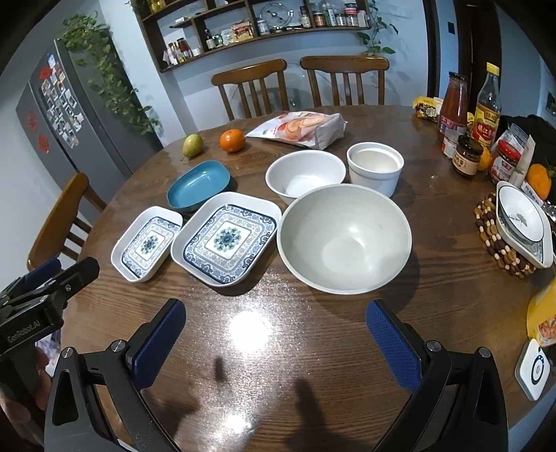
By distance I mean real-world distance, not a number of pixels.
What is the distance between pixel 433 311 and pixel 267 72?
4.112 ft

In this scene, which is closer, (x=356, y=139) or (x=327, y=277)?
(x=327, y=277)

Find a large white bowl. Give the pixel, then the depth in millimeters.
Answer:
(343, 238), 261 millimeters

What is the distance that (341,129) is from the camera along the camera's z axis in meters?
0.400

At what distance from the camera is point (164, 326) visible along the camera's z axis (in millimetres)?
83

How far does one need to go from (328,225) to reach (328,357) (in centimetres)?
15.6

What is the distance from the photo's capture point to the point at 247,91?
1068 mm

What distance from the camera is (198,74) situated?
1.063m

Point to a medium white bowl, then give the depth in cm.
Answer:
(305, 175), 34.8 cm

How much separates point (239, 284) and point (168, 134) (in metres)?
1.484

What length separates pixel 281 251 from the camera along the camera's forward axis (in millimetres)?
211

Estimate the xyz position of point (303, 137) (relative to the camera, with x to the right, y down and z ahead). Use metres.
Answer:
(0.054, -0.196, 0.386)

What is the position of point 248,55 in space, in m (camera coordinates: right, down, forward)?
(-0.169, -1.144, 0.975)

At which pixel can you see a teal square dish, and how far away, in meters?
(197, 185), 0.417 meters

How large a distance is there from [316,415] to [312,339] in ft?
0.273

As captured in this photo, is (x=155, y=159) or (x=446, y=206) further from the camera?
(x=155, y=159)

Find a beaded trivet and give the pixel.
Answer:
(502,253)

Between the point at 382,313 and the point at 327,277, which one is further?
the point at 327,277

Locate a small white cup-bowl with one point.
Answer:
[375, 167]

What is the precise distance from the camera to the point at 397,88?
1026 millimetres

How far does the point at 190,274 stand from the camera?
289mm

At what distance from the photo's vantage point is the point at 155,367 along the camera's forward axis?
0.222ft
